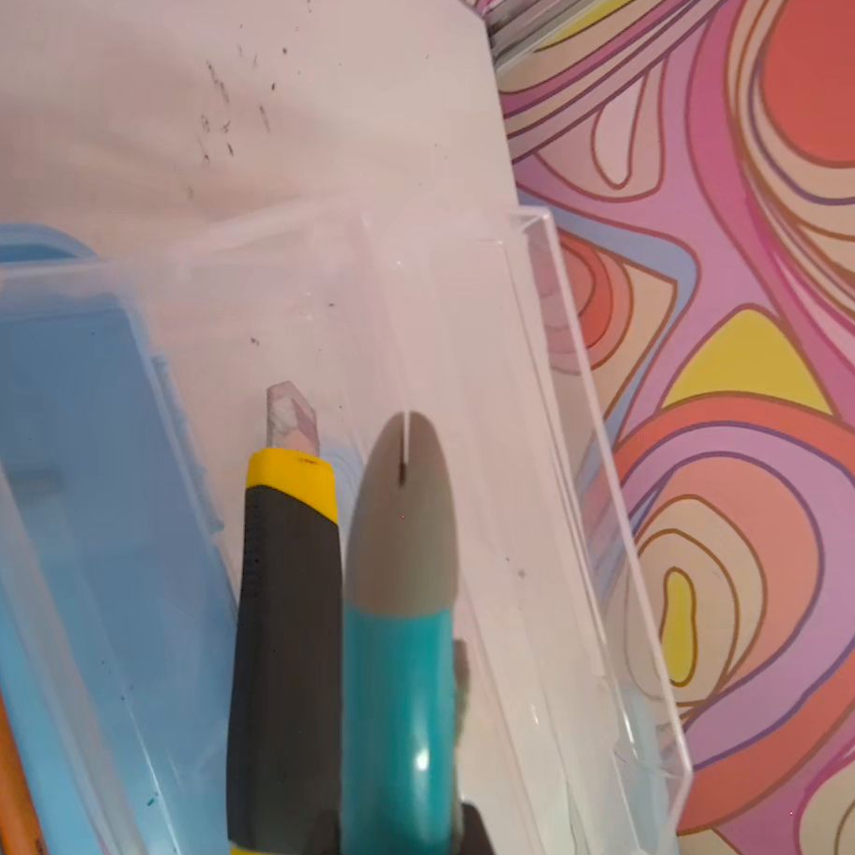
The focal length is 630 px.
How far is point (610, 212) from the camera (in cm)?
55.0
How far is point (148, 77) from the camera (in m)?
0.27
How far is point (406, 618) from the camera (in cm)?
7.3
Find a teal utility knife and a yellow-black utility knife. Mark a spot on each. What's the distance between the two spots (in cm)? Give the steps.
Teal utility knife: at (394, 680), depth ≈ 7.2 cm
Yellow-black utility knife: at (288, 621), depth ≈ 17.3 cm
Gap across the image ≈ 3.0 cm
Depth gap = 17.3 − 7.2 = 10.1 cm
Straight-line distance = √(gap across the image² + depth gap²) = √(3.0² + 10.1²) = 10.5 cm
